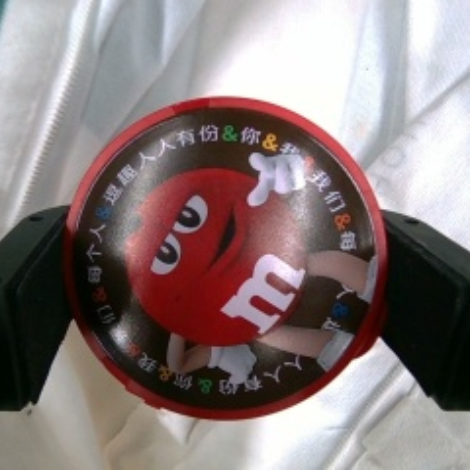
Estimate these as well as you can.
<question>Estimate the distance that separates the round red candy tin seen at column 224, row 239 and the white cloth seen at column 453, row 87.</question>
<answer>13.4 cm</answer>
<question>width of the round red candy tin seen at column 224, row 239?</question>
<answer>5.9 cm</answer>
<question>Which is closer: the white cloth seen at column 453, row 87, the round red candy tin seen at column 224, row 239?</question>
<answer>the round red candy tin</answer>
